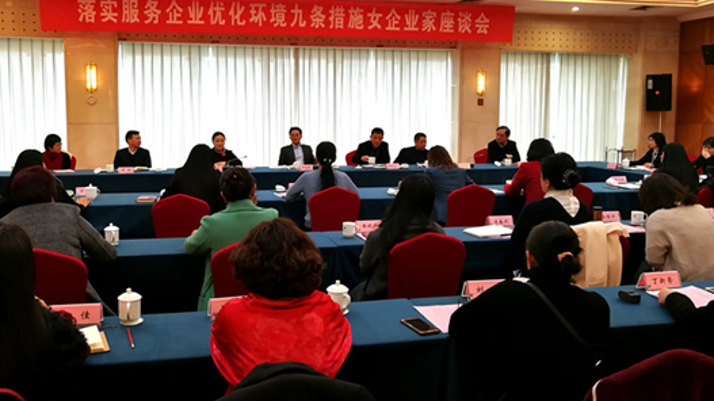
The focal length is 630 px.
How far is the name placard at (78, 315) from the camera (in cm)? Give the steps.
Edges: (52, 310), (102, 308)
True size ≈ 19.2 cm
Size in pixels = √((102 - 52)² + (310 - 308)²) = 50 px
Depth = focal length · true size / size in pixels = 630 · 19.2 / 50 = 241.9 cm
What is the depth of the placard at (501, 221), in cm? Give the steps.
Edges: (486, 219), (513, 222)
True size ≈ 19.4 cm
Size in pixels = √((513 - 486)² + (222 - 219)²) = 27 px
Depth = focal length · true size / size in pixels = 630 · 19.4 / 27 = 452.7 cm
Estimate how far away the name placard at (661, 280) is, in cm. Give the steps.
Edges: (637, 283), (681, 281)
True size ≈ 20.5 cm
Size in pixels = √((681 - 637)² + (283 - 281)²) = 44 px
Depth = focal length · true size / size in pixels = 630 · 20.5 / 44 = 293.5 cm
